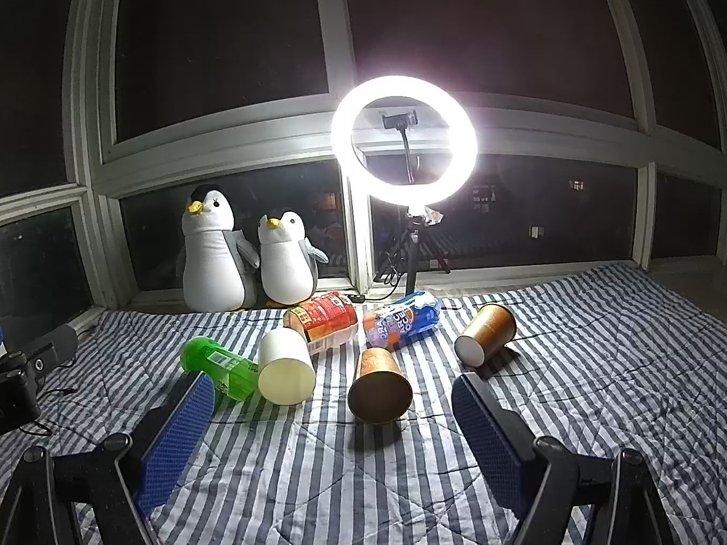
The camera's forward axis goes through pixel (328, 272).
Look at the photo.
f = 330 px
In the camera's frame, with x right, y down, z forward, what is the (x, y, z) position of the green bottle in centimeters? (-13.0, 12.2, 41.3)
